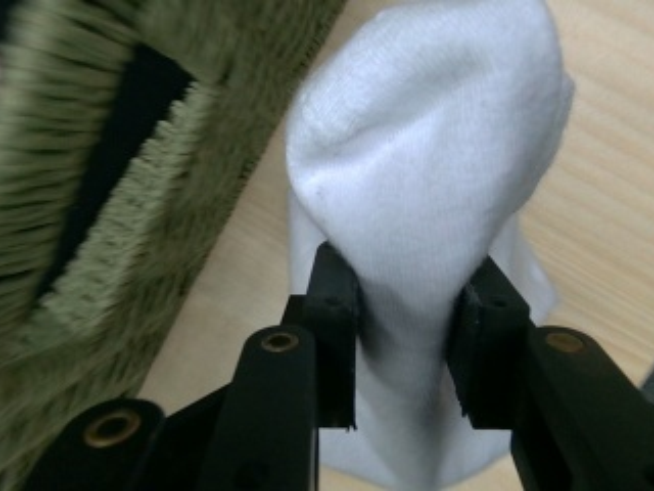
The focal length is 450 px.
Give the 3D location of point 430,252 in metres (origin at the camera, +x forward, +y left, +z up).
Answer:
(0.084, -0.020, -0.001)

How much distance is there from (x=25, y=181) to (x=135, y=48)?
0.102 ft

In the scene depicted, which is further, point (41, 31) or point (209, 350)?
point (209, 350)

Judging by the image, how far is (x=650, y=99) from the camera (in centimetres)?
16.2

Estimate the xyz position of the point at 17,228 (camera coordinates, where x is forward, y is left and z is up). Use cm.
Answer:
(8.3, 5.5, 0.3)

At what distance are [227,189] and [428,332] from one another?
0.104 meters

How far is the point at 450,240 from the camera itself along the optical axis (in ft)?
0.270

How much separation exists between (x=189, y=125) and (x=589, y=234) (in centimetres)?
15.3

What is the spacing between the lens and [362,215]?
0.285ft

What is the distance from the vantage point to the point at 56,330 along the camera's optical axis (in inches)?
4.62

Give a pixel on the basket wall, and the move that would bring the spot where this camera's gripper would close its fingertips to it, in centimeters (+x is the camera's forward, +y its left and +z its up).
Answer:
(58, 234), offset (-1.9, 7.1, 0.9)

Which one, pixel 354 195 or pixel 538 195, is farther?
pixel 538 195

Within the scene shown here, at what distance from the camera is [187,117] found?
0.383 feet

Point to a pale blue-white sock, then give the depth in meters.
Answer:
(428, 154), 0.079 meters

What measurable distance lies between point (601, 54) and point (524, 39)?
0.418 ft

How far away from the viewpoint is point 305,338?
7.3 cm

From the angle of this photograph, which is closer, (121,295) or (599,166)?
(121,295)

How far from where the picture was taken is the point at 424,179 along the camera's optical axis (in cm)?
8.0

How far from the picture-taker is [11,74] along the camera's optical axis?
0.070m
